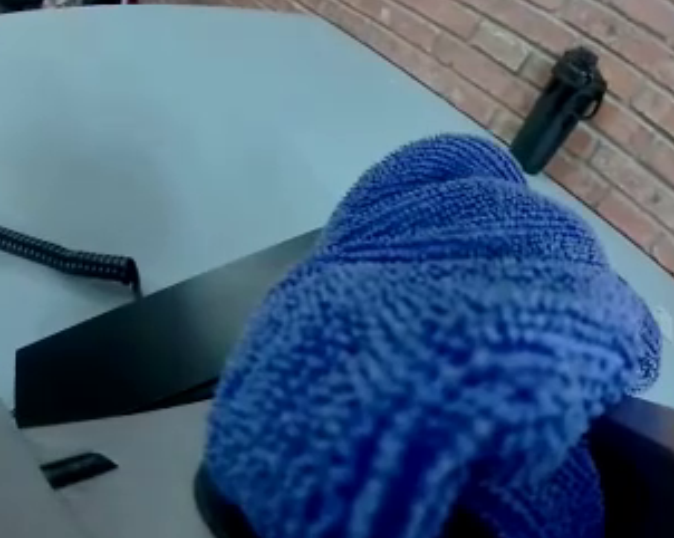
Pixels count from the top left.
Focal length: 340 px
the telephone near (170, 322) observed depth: 147 mm.
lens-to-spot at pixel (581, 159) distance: 431 mm.
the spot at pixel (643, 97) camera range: 313 mm.
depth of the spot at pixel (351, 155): 368 mm.
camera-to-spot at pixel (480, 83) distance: 505 mm.
